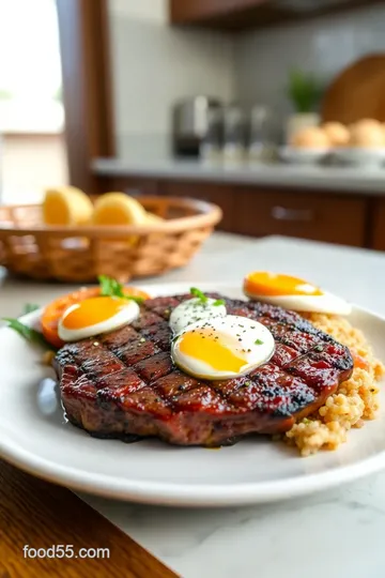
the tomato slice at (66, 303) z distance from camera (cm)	59.3
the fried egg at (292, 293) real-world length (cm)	7.4
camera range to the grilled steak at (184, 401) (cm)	44.1
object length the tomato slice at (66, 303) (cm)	6.8
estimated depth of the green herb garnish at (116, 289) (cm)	57.5
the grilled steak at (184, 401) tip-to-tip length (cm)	15.8
